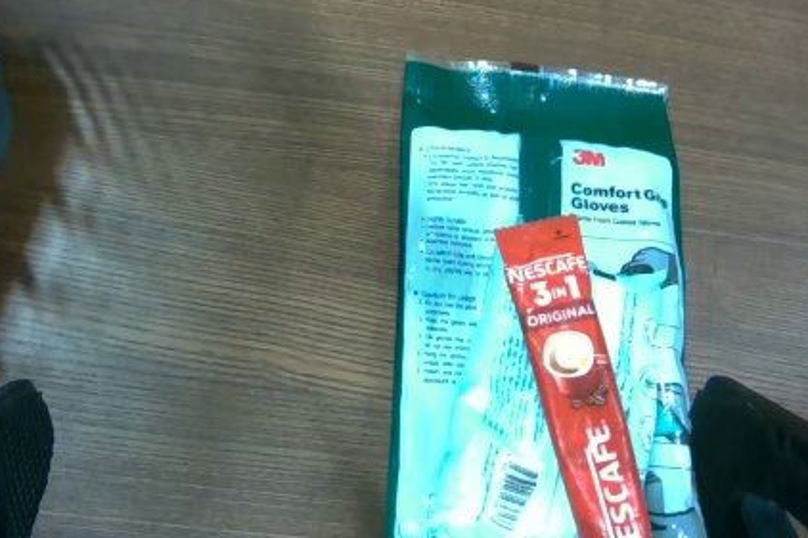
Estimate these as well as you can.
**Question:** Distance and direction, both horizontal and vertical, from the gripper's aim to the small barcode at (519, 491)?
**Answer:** 0.052 m to the right, then 0.119 m down

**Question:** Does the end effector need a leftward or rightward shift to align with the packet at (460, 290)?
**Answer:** right

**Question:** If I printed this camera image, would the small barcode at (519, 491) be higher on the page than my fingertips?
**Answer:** no

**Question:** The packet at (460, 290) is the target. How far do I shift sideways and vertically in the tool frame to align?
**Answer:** 0.036 m to the right, then 0.080 m down

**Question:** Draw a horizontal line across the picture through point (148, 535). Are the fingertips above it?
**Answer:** yes

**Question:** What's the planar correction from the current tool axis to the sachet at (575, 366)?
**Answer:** 0.071 m to the right, then 0.080 m down

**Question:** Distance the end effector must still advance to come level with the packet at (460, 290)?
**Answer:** 0.148 m

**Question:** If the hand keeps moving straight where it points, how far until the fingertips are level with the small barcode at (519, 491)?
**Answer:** 0.081 m

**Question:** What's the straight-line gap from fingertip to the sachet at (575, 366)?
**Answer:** 0.147 m

